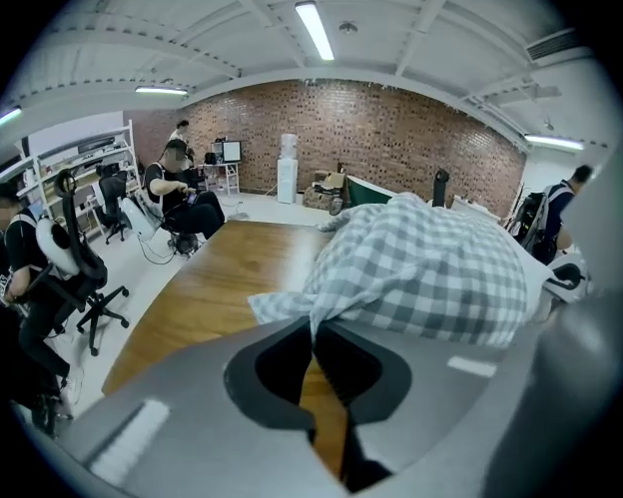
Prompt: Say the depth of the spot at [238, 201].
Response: about 9.2 feet

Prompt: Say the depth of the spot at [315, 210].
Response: about 8.9 feet

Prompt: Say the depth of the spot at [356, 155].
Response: about 8.2 feet

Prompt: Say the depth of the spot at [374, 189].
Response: about 7.3 feet

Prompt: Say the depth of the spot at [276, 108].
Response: about 7.4 feet

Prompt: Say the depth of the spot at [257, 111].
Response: about 7.7 feet

